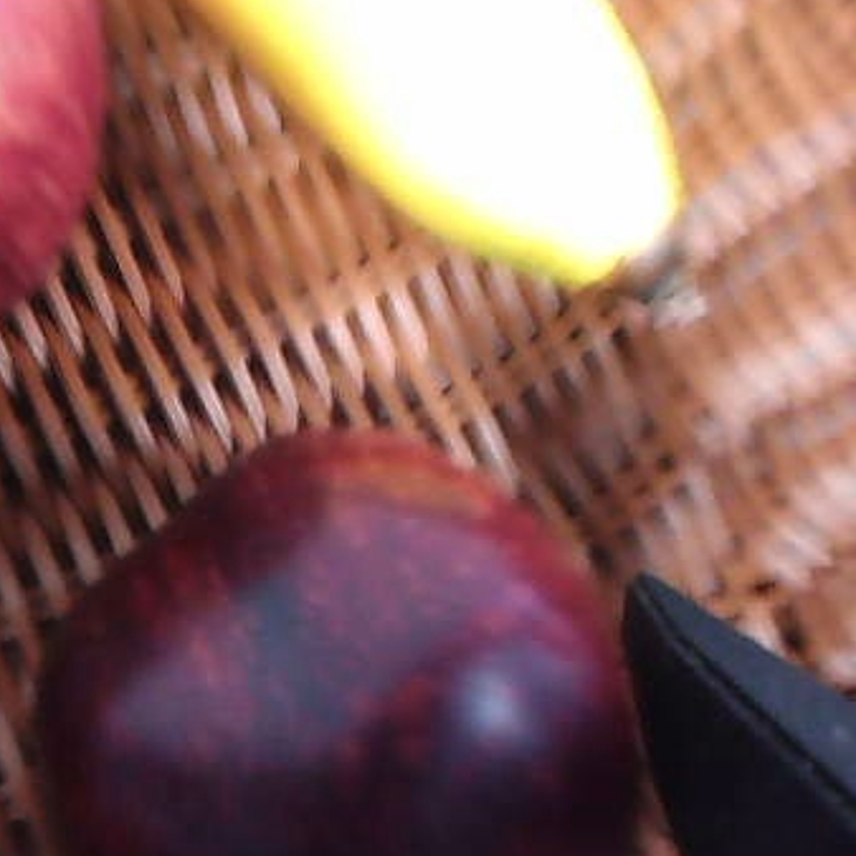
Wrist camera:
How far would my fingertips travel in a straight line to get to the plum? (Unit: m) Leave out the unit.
0.025
